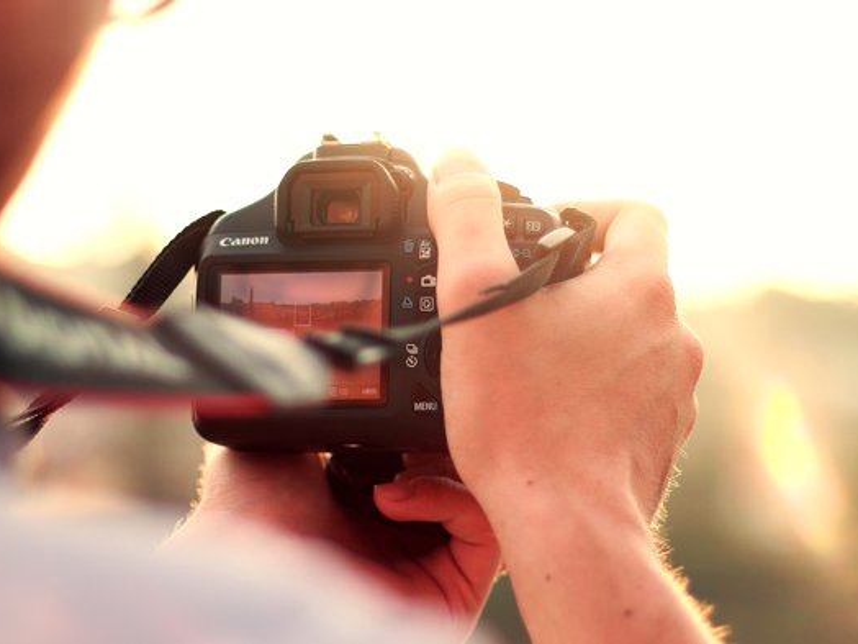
Roughly how far is the camera lcd screen at (x=315, y=313) from the black dslr camera at (x=346, y=281) in the actual scene?
~0.020m
Which is the closer of the two, the point at (x=18, y=92) or the black dslr camera at (x=346, y=281)?
The point at (x=18, y=92), I think.
Depth estimate for the camera lcd screen at (x=315, y=313), please.
I'd say 0.656m.
